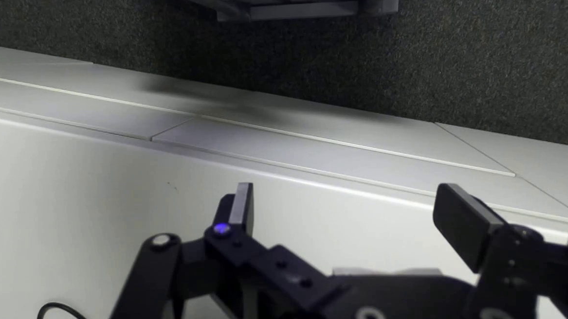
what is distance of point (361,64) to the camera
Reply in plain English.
Point (361,64) sits 121.0 cm from the camera.

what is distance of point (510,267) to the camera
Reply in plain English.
Point (510,267) sits 9.3 cm from the camera.

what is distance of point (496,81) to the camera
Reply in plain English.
Point (496,81) sits 116.9 cm from the camera.

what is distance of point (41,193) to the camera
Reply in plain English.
Point (41,193) sits 46.0 cm from the camera.

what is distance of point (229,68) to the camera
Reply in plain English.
Point (229,68) sits 127.7 cm from the camera.

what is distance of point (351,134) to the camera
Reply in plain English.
Point (351,134) sits 72.0 cm from the camera.

